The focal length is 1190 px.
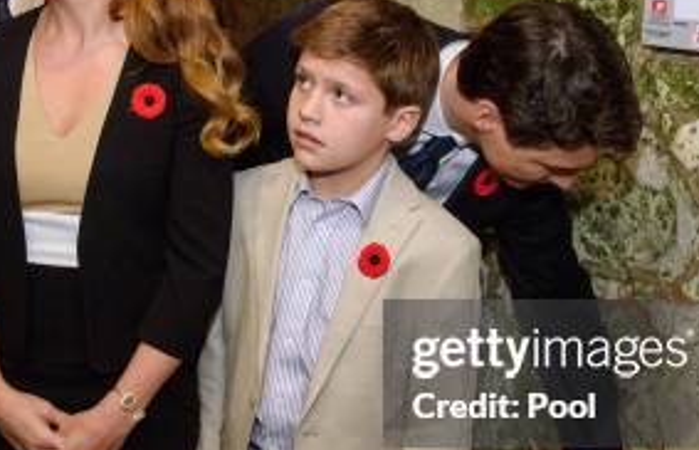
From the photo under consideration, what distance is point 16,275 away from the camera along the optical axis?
206 cm

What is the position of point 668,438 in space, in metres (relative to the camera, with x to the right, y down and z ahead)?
(0.63, 0.42, 2.41)

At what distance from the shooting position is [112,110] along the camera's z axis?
2.03 meters

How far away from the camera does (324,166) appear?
2017 millimetres

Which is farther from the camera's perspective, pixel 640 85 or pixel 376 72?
pixel 640 85

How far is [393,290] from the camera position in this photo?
202 centimetres

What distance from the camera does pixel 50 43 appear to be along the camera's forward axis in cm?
210

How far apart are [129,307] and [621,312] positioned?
104cm

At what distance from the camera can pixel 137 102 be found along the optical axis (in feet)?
6.67

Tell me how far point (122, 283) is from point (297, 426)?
1.30ft

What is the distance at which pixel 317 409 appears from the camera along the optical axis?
2.04 metres

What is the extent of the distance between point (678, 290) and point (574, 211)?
0.34m

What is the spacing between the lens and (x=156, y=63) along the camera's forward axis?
6.74ft

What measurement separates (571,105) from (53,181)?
2.95ft

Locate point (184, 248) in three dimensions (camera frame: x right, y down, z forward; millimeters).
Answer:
(-291, 41, 2067)

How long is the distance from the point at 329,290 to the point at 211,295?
211mm

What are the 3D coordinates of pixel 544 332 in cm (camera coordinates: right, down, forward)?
(42, 23, 262)

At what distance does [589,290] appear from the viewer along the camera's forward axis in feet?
8.28

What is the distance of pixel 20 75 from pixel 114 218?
0.32 meters
